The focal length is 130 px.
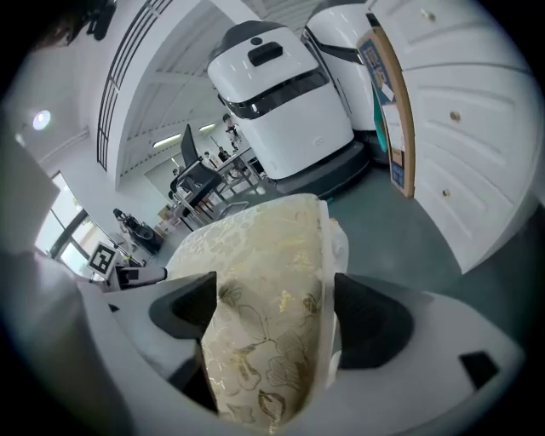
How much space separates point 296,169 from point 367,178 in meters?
0.458

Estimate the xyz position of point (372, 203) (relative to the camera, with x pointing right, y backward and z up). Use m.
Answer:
(0.487, -0.545, 0.048)

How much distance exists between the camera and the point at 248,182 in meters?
1.886

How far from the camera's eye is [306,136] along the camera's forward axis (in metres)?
0.570

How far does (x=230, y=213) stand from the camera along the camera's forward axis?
1.484 m

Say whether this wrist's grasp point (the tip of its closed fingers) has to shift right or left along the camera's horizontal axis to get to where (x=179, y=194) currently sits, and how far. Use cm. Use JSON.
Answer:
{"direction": "left", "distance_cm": 70.4}

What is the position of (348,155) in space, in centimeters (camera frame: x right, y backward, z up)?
(42.1, -63.0, 32.9)

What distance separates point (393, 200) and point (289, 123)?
2.045 feet

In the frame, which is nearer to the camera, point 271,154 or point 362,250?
point 362,250

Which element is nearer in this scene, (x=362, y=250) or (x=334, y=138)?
(x=362, y=250)

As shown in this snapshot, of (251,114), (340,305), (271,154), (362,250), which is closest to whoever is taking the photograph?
(340,305)

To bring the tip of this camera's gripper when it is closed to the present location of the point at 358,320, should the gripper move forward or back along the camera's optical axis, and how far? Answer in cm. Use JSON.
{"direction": "back", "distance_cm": 4.8}

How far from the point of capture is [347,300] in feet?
0.230

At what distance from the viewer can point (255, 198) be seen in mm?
1406

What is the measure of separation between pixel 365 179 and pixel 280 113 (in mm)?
618

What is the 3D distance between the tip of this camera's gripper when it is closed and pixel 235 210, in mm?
1421

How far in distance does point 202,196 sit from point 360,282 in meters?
1.173

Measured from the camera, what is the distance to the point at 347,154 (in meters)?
0.633

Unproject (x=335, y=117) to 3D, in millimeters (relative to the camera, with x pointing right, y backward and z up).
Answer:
(324, -541, 506)

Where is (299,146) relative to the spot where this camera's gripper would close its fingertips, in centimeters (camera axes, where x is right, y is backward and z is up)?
(13.4, -49.0, 38.8)

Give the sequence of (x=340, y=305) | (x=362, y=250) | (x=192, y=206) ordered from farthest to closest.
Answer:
(x=192, y=206) > (x=362, y=250) > (x=340, y=305)

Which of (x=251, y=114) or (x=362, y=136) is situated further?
(x=362, y=136)

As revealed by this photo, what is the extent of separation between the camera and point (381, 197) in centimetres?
53.9

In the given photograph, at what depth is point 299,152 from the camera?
0.614 m

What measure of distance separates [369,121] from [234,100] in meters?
0.742

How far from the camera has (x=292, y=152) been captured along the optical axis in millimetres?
613

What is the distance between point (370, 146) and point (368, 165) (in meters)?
0.126
